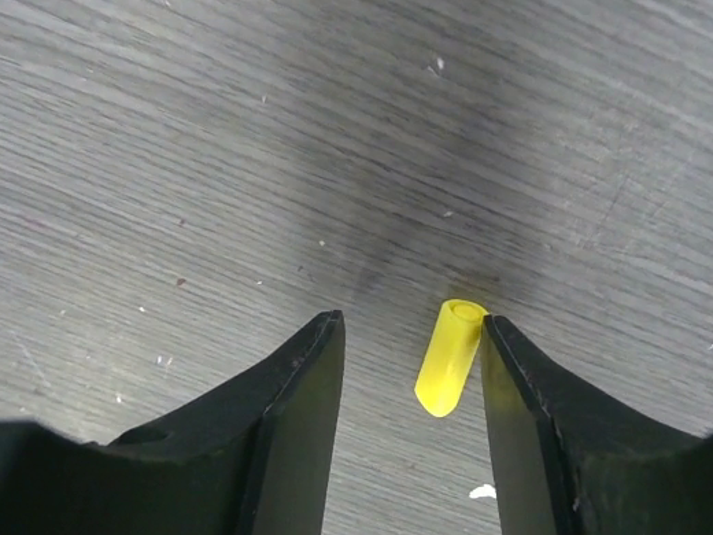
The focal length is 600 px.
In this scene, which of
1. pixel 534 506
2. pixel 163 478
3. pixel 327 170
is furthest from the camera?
pixel 327 170

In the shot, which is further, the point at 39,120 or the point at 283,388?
the point at 39,120

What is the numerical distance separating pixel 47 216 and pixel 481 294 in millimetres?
113

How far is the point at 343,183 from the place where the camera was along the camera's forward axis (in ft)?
0.469

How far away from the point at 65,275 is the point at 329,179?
0.080m

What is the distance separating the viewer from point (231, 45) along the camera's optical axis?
13.2 cm

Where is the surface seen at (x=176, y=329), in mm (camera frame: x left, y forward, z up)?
(49, 172, -17)

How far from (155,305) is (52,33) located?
0.231 feet

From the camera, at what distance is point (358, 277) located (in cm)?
15.4

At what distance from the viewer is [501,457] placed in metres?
0.111

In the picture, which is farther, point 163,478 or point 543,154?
point 543,154

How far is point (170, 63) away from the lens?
13.6 centimetres

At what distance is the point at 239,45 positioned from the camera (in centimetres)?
13.2

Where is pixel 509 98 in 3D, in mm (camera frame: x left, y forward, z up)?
(-34, 127, 37)

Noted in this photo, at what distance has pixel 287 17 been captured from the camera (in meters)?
0.127

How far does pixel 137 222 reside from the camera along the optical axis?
0.157 metres

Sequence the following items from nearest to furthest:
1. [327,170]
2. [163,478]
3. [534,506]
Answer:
[163,478]
[534,506]
[327,170]

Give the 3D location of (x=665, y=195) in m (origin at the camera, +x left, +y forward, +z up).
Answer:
(-0.072, 0.131, 0.017)

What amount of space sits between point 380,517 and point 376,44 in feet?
0.483

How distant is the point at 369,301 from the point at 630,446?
0.315 ft

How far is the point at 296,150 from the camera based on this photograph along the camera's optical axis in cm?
14.1

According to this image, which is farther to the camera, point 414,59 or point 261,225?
point 261,225

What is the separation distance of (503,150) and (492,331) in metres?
0.041
